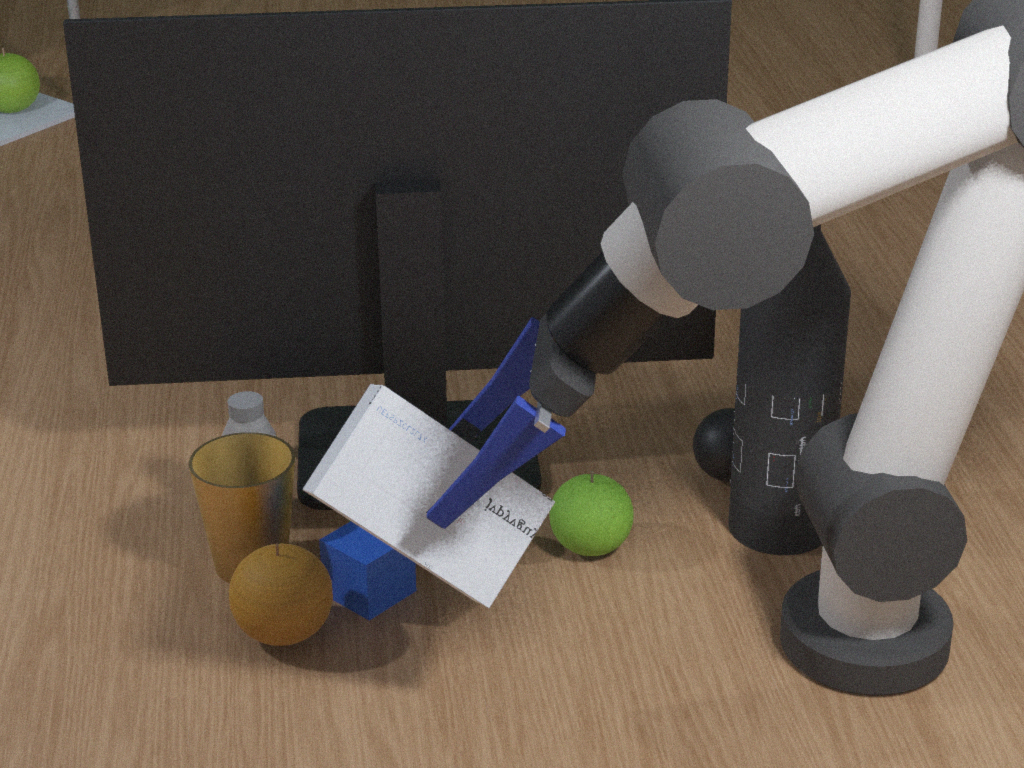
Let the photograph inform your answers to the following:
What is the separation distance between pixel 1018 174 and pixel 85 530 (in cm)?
85.5

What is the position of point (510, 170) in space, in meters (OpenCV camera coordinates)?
(-0.001, -0.183, 1.644)

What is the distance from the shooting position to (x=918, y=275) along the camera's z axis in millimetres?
1367

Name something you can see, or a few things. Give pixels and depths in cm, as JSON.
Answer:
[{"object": "cube", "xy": [366, 571], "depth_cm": 153.8}, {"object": "monitor", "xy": [368, 186], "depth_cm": 164.1}]

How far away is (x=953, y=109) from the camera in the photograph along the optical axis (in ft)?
4.083

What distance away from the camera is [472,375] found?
6.285 ft

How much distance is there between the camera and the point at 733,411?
1719 millimetres

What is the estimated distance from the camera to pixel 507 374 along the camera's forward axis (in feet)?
4.580

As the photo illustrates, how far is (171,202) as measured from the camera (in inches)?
64.31

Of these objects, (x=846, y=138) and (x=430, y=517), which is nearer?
(x=846, y=138)

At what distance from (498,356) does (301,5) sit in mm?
1343

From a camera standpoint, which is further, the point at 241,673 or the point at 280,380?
the point at 280,380

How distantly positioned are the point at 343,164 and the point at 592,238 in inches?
8.97

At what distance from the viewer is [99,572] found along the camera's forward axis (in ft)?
5.329

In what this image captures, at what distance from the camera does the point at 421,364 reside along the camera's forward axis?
170.0 cm

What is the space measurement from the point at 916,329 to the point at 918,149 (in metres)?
0.171

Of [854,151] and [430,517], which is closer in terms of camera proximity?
[854,151]

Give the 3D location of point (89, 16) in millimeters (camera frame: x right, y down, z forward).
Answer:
(-634, -551, 2880)
